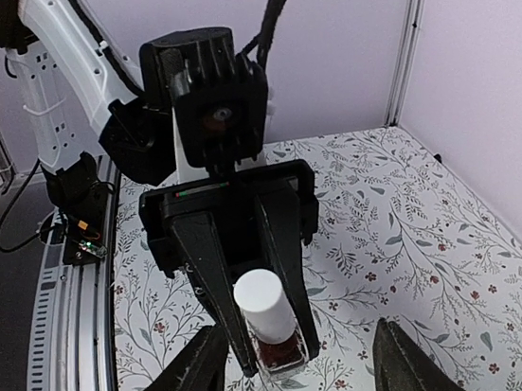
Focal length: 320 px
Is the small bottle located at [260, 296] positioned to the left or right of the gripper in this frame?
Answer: left
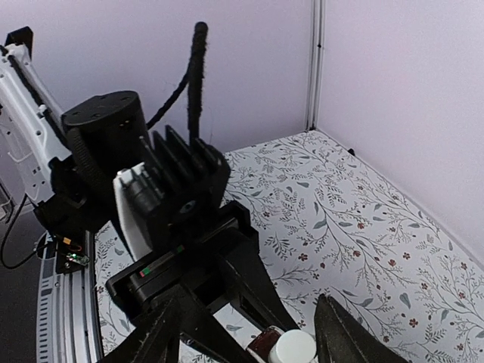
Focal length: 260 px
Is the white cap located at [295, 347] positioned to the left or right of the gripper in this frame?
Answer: right
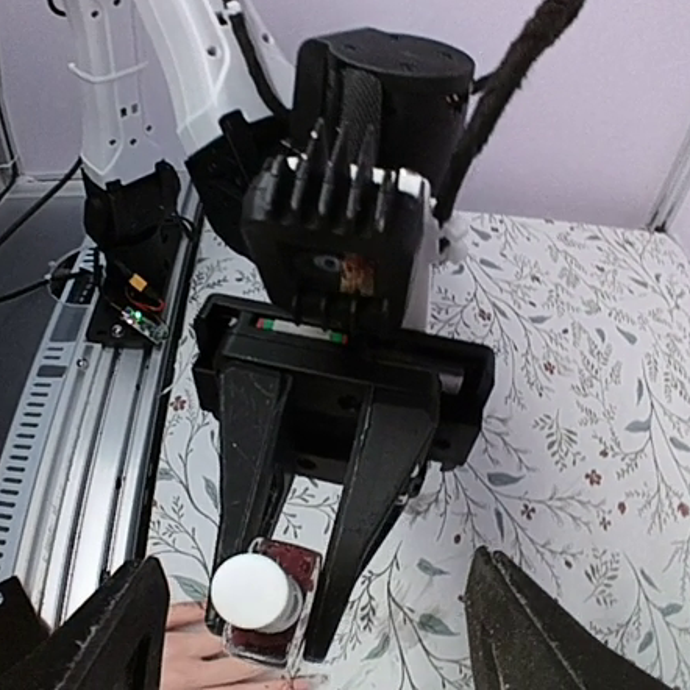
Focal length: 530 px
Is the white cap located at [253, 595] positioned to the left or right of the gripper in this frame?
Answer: left
